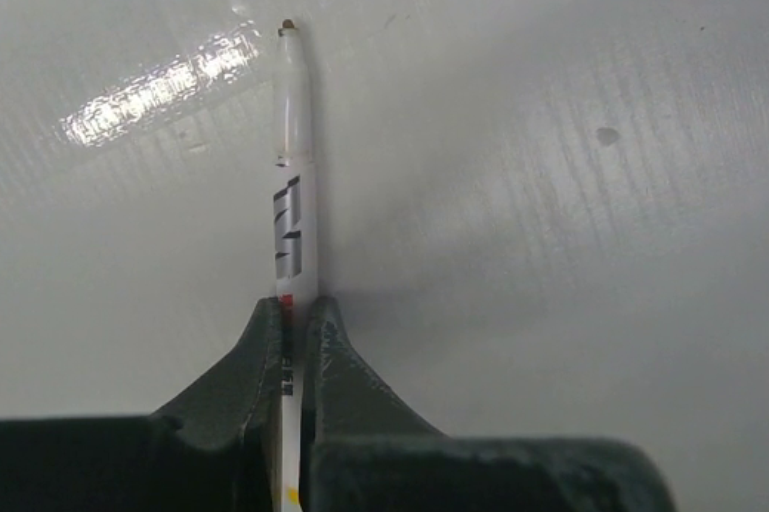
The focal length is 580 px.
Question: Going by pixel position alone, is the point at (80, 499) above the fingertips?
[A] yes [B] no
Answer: B

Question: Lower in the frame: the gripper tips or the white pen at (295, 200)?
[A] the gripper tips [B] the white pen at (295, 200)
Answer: A

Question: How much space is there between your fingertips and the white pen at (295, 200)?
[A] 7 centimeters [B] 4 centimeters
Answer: B

